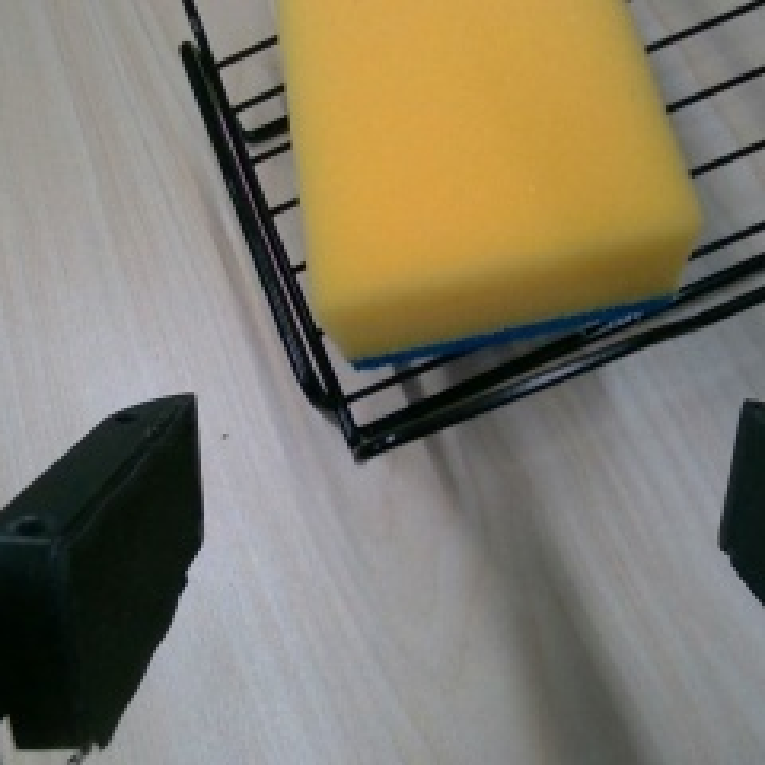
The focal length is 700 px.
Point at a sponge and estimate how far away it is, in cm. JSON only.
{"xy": [502, 211], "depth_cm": 12.2}
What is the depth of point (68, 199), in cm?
22.6
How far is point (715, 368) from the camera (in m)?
0.17
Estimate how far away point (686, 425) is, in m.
0.17
